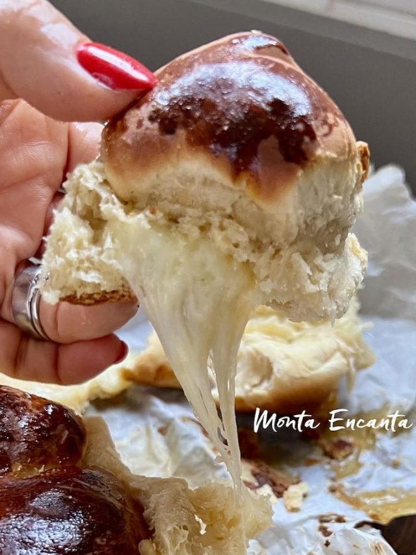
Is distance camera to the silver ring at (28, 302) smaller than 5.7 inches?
No.
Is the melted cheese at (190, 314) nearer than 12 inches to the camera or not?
Yes.
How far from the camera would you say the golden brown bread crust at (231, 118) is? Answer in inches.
9.0
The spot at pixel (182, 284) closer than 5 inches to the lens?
No.
